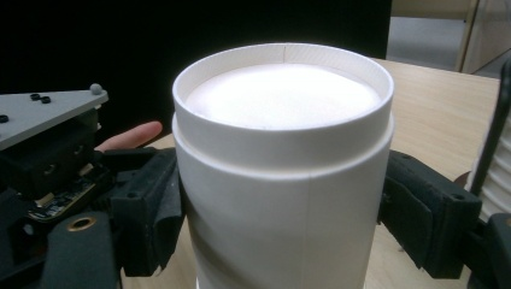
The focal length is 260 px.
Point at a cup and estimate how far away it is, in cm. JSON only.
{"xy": [283, 181], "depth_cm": 5.6}
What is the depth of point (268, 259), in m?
0.07
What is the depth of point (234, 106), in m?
0.07
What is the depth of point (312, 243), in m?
0.07
